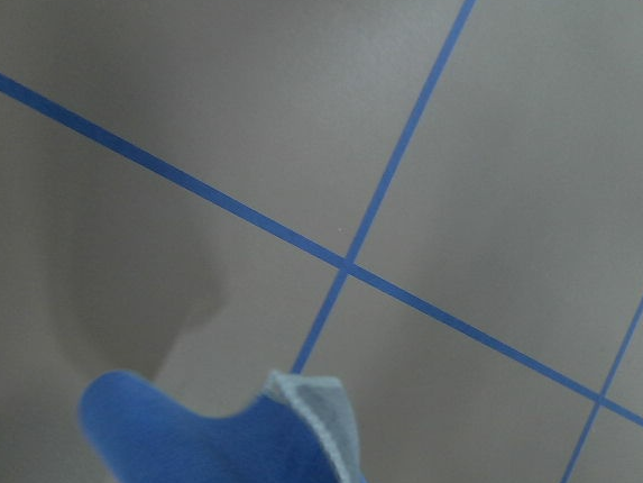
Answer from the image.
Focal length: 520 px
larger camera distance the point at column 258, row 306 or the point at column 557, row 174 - The point at column 557, row 174
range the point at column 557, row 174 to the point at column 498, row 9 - 17.5 centimeters
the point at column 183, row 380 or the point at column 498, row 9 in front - The point at column 183, row 380
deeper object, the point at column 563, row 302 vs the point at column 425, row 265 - The point at column 563, row 302
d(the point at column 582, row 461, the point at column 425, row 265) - 35.4 centimeters
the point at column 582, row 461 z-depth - 62.8 centimeters
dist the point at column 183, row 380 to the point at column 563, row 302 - 41.2 centimeters
